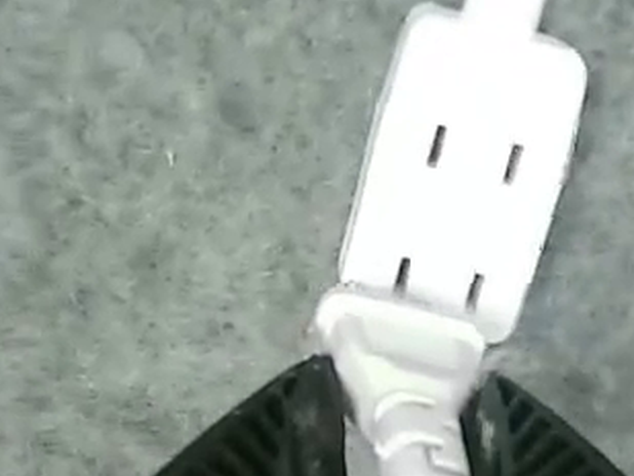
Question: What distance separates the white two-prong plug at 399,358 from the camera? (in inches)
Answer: 5.3

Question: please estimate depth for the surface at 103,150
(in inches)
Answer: 6.6

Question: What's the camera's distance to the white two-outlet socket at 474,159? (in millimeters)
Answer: 154

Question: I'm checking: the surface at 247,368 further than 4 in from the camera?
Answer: yes

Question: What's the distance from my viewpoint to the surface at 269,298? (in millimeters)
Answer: 182

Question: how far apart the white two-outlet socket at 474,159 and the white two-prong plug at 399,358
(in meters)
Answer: 0.039

